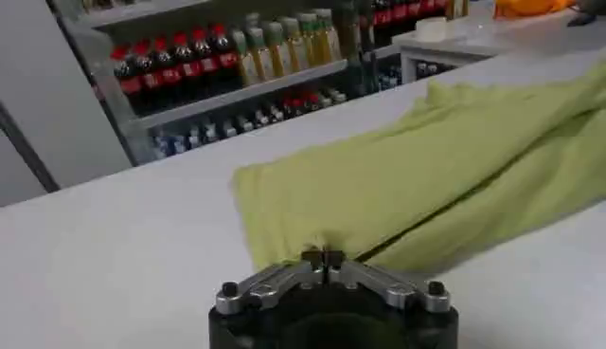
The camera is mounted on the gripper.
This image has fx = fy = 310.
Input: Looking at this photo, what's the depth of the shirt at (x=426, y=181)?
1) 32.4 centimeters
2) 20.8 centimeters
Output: 1) 32.4 centimeters
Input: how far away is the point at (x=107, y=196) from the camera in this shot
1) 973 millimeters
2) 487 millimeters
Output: 2) 487 millimeters
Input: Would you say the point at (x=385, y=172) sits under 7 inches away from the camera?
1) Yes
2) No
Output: 2) No
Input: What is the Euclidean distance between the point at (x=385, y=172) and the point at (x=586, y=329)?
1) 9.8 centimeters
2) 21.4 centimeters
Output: 2) 21.4 centimeters
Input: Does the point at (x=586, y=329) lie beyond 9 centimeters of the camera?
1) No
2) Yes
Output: 2) Yes
